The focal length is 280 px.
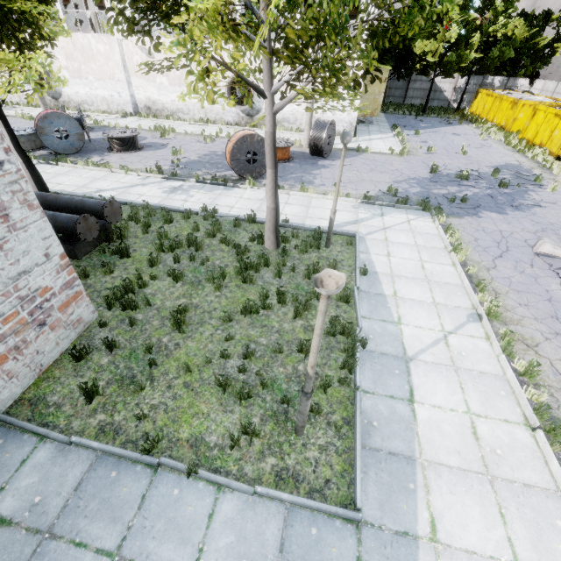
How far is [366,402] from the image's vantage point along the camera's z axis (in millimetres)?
5207

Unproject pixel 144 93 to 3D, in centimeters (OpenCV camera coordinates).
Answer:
(-1128, -1548, 2320)

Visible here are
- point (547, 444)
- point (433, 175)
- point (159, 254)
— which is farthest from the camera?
point (433, 175)

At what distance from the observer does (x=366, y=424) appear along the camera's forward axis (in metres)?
4.90

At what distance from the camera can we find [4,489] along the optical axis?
13.1 ft

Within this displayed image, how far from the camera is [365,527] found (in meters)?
3.83

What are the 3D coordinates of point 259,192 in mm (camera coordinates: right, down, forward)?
(-922, -3943, 12555)

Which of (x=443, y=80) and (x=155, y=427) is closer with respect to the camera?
(x=155, y=427)

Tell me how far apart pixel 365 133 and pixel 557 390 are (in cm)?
2287

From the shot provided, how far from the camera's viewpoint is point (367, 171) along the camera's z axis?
1570cm

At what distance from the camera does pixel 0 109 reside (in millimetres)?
9281

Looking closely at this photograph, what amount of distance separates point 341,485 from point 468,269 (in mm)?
7246

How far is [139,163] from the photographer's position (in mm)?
15078

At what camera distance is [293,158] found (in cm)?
1683

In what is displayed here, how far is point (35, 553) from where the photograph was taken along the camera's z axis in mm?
3500

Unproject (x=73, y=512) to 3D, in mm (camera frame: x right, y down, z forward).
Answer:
(-2823, 3158, 3820)

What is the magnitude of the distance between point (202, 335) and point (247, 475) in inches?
116

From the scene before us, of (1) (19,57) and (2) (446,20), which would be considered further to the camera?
(2) (446,20)

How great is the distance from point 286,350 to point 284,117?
2158cm

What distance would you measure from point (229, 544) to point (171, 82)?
27904mm

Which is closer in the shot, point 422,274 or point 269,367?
point 269,367

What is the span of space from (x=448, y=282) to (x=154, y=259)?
333 inches

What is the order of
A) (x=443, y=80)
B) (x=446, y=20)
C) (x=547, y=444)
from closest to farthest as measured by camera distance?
(x=547, y=444)
(x=446, y=20)
(x=443, y=80)
